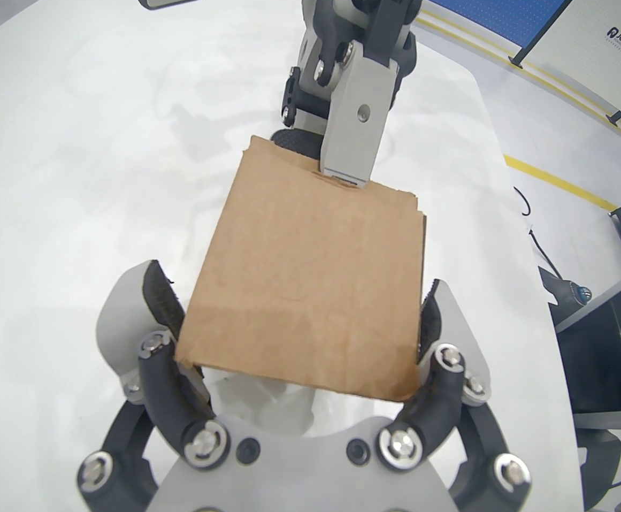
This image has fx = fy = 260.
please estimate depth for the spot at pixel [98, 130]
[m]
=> 0.188 m
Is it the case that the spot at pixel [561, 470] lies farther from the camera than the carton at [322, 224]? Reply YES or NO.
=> YES
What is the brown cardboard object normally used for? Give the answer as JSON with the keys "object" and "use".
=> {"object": "cardboard box", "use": "packing, storing or shipping items"}
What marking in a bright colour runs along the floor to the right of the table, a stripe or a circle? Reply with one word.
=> Stripe
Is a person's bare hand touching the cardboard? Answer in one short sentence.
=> No, only robotic grippers are near or touching it.
